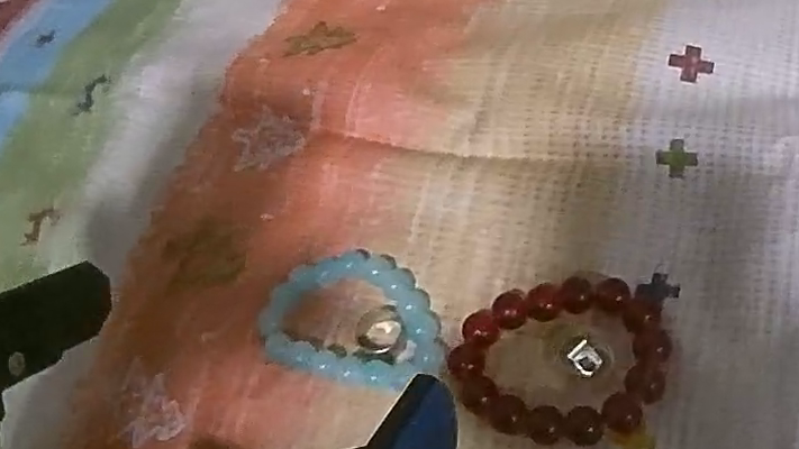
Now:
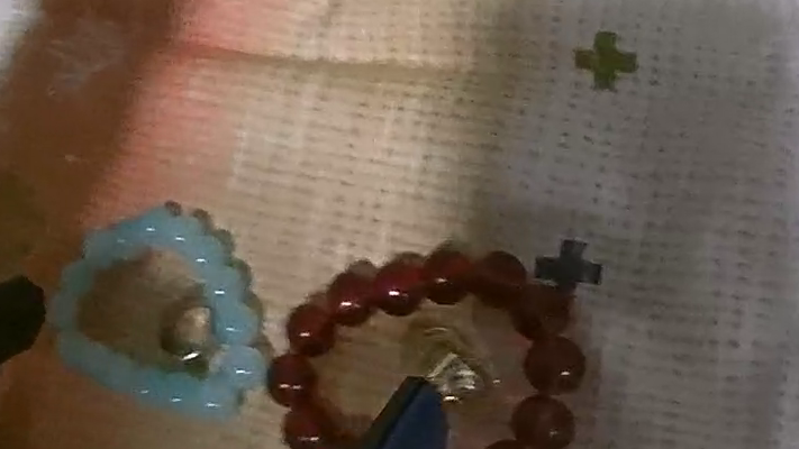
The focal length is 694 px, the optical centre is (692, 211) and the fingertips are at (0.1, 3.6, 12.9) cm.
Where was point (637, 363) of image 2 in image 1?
[706, 343]
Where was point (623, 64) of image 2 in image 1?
[688, 160]
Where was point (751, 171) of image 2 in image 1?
[774, 223]
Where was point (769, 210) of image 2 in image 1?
[786, 246]
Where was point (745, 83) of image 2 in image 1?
[769, 169]
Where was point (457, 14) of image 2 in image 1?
[575, 128]
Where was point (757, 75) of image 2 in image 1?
[777, 163]
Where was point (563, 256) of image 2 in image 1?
[654, 282]
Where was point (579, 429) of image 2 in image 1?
[669, 385]
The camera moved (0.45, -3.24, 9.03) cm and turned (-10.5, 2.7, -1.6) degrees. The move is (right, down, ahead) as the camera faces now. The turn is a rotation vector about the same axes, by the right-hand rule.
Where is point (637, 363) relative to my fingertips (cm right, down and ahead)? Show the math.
In image 1: (706, 343)
Lens distortion: small
Corrected for the turn = (706, 343) rotated by (10.5, -2.7, 1.6) degrees = (671, 214)
Shift in y = 214 - 363 = -149 px
Pixels from centre = 214 - 211 = 3 px
Depth = (focal length * move down - pixels from centre * move ahead) / shift = (694 * (-3.24) - 3 * 9.03) / (-149) = (-2248.56 - 27.09) / (-149) = -2275.65 / (-149) = 15.3 cm
Right of the camera = (x - centre x) * depth / focal length = (637 - 692) * 15.3 / 694 = -1.2 cm
Down from the camera = (y - centre y) * depth / focal length = (363 - 211) * 15.3 / 694 = 3.4 cm
From the fingertips = (right, down, depth) - fingertips = (-1.2, 3.4, 15.3) - (0.1, 3.6, 12.9) = (-1.3, -0.2, 2.4) cm
If I closed now, would that point be between the fingertips? no
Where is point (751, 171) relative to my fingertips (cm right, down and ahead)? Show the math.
In image 1: (774, 223)
Lens distortion: small
Corrected for the turn = (774, 223) rotated by (10.5, -2.7, 1.6) degrees = (743, 97)
Shift in y = 97 - 171 = -74 px
Pixels from centre = 97 - 211 = -114 px
Depth = (focal length * move down - pixels from centre * move ahead) / shift = (694 * (-3.24) - (-114) * 9.03) / (-74) = (-2248.56 - (-1029.42)) / (-74) = -1219.14 / (-74) = 16.5 cm
Right of the camera = (x - centre x) * depth / focal length = (751 - 692) * 16.5 / 694 = 1.4 cm
Down from the camera = (y - centre y) * depth / focal length = (171 - 211) * 16.5 / 694 = -1.0 cm
From the fingertips = (right, down, depth) - fingertips = (1.4, -1.0, 16.5) - (0.1, 3.6, 12.9) = (1.3, -4.6, 3.6) cm
If I closed now, would that point be between the fingertips? no
